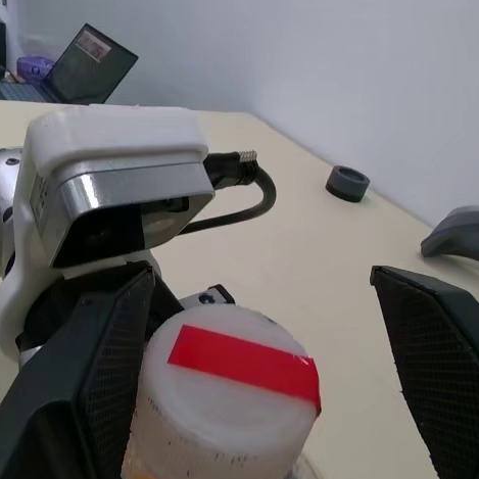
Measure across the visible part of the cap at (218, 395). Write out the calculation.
True size ≈ 4.4 cm
Opposite edges: (138, 395), (318, 395)
Apparent size = 318 - 138 = 180 px
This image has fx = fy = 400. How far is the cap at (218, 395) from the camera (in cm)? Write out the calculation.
Depth = focal length * true size / apparent size = 400 * 4.4 / 180 = 9.8 cm
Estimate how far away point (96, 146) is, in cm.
10.2
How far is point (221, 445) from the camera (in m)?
0.084
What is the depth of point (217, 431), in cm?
8.5
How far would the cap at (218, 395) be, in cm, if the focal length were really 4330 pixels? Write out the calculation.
Depth = focal length * true size / apparent size = 4330 * 4.4 / 180 = 105.8 cm
